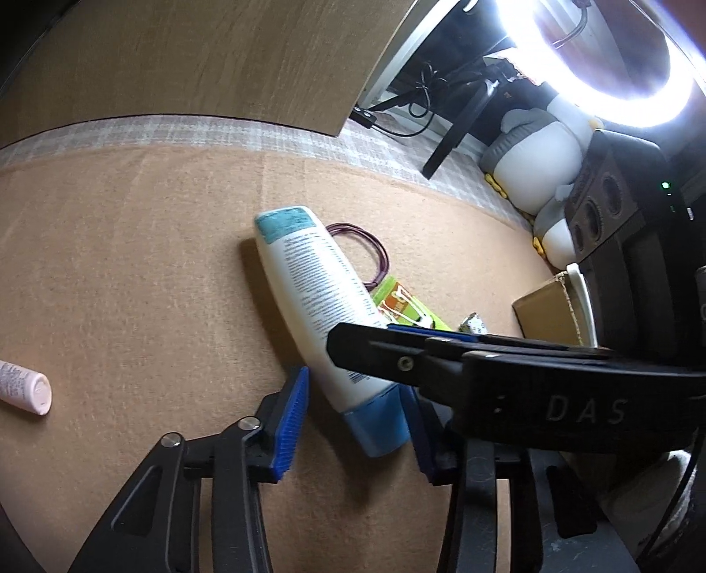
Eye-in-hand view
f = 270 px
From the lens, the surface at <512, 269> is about 29.7 cm away.
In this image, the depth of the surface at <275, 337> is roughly 13.7 cm.
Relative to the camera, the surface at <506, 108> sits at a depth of 33.4 cm.
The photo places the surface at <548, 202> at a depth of 36.0 cm.
